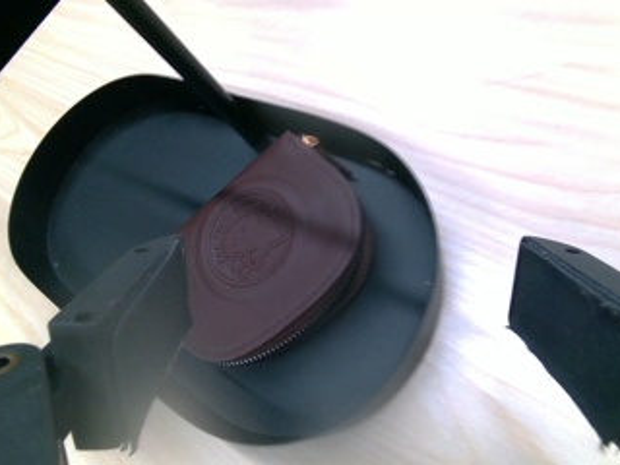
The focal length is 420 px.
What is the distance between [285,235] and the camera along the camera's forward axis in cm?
18.8

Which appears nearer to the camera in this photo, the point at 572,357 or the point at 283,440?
the point at 572,357

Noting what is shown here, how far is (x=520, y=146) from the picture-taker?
20.0cm

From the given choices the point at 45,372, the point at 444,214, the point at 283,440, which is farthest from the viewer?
the point at 444,214

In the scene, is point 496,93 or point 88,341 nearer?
point 88,341

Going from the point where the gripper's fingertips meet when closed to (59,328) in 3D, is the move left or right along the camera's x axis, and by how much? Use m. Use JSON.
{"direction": "left", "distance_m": 0.048}

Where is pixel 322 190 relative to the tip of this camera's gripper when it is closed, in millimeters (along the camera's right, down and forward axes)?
(-4, -25, 75)

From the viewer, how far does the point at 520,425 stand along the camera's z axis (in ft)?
0.516

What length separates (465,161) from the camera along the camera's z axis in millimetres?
207

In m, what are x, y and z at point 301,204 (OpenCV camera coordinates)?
(-0.004, -0.013, 0.189)

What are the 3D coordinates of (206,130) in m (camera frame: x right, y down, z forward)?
(-0.069, -0.068, 0.283)

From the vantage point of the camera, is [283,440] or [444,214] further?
[444,214]

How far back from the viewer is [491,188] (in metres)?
0.197

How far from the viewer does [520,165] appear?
0.196 meters

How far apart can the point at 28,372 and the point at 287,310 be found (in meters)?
0.120

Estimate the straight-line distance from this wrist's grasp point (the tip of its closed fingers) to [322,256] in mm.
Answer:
65

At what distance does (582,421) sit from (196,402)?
16.5cm

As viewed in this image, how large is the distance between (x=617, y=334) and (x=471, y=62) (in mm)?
197

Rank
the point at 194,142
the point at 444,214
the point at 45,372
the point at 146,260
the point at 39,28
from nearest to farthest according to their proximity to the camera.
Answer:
the point at 45,372 → the point at 146,260 → the point at 444,214 → the point at 194,142 → the point at 39,28

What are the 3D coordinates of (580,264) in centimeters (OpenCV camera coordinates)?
(5.3, 0.6, 8.2)

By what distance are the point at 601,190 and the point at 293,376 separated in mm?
158

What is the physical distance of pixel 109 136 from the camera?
1.050 feet

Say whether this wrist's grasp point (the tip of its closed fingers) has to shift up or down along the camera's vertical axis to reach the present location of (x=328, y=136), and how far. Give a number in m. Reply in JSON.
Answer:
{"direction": "up", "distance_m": 0.058}

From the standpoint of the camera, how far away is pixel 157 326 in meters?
0.083

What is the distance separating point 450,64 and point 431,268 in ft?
0.392

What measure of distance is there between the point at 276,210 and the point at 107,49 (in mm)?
292

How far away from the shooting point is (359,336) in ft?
0.626
